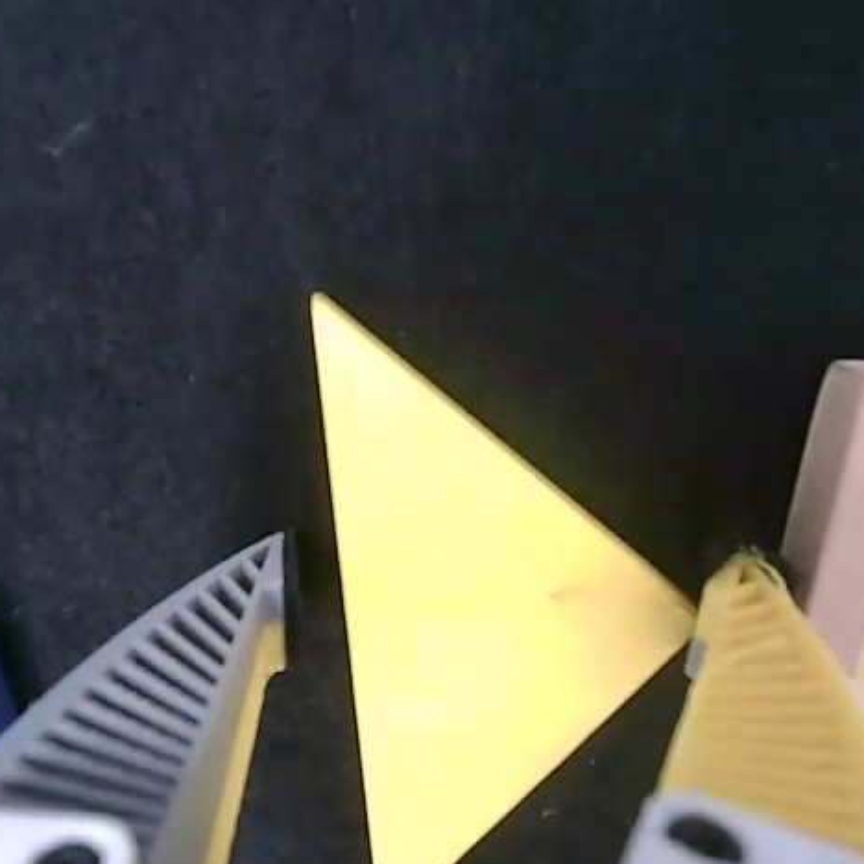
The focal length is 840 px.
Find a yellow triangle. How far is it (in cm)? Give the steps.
Position in the image: (508, 623)
Edge pixels: (344, 593), (641, 560)
Apparent size = sqrt((641 - 344)^2 + (593 - 560)^2) = 299 px
True size: about 4.0 cm
Distance = focal length * true size / apparent size = 840 * 4.0 / 299 = 11.2 cm
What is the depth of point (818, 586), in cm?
10.7
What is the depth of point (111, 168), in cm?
10.1
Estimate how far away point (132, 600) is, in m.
0.12
